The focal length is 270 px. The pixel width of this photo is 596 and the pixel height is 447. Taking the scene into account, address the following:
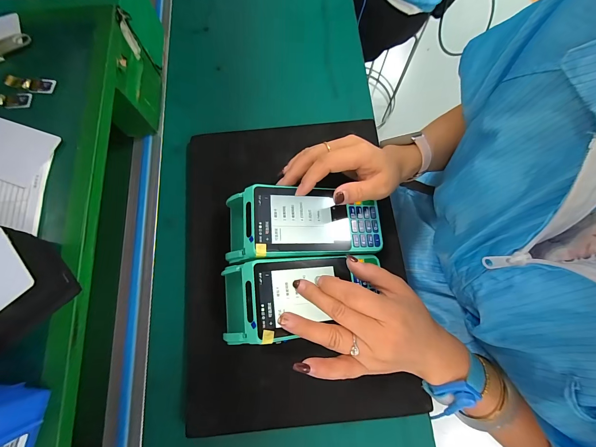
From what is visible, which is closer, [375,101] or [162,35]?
[162,35]

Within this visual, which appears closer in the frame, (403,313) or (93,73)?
(403,313)

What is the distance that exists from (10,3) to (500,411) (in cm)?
66.6

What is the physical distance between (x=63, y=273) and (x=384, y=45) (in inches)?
32.86

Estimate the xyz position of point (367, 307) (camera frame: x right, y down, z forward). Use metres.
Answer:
(0.056, 0.068, 0.217)

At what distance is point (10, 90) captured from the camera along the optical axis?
10.46 inches

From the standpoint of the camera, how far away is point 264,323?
24.6 centimetres

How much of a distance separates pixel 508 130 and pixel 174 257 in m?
0.386

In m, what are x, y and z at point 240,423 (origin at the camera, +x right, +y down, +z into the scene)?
(-0.057, 0.200, 0.270)

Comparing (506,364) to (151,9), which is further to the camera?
(151,9)

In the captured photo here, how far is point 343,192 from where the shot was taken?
252 mm

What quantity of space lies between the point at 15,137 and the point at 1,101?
5.2 cm

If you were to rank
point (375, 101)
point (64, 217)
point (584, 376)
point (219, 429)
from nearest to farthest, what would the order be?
point (584, 376), point (64, 217), point (219, 429), point (375, 101)

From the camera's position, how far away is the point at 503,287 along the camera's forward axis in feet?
0.728

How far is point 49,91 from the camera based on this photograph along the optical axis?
268mm

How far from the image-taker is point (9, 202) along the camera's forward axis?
9.12 inches

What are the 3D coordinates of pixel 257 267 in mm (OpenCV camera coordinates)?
(-39, 43, 261)

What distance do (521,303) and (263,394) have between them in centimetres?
25.4

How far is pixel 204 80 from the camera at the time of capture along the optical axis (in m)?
0.412

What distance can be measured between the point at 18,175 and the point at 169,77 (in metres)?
0.238

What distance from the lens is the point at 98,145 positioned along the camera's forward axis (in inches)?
10.13

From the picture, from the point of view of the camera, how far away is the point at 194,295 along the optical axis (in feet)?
1.077

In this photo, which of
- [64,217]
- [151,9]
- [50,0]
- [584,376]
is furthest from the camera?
[151,9]
